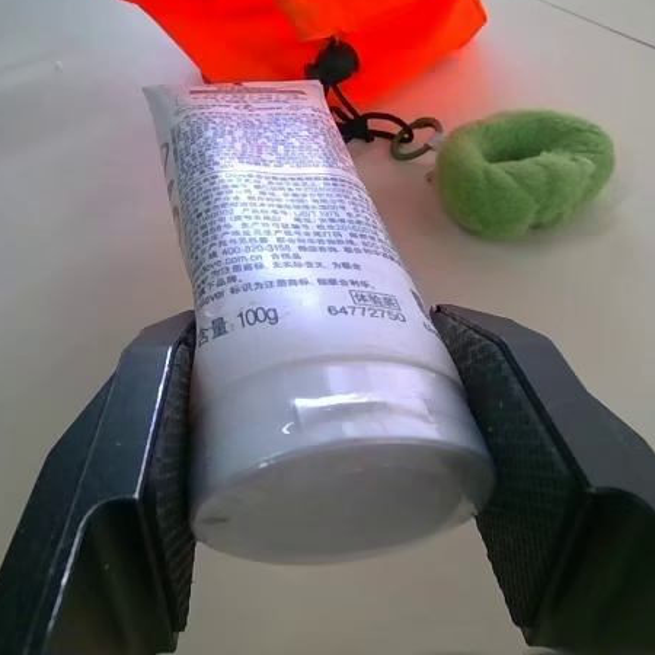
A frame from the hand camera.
Which would a lidar pulse from the camera bounce back from sooner: the fuzzy green pom-pom or the white tube?
A: the white tube B: the fuzzy green pom-pom
A
Where should a text box go to avoid covering the fuzzy green pom-pom, right or left?
A: left B: right
A
Were the two exactly the same model, which would appear bigger in this gripper's view, the fuzzy green pom-pom or the white tube?
A: the white tube B: the fuzzy green pom-pom
A
Sliding the fuzzy green pom-pom straight sideways in the image until it meets the white tube, which direction would it travel: right or left?
A: left B: right
A
With image rows numbered from the top starting at zero, is the row number of the fuzzy green pom-pom smaller than that of the white tube?
A: no B: yes
B
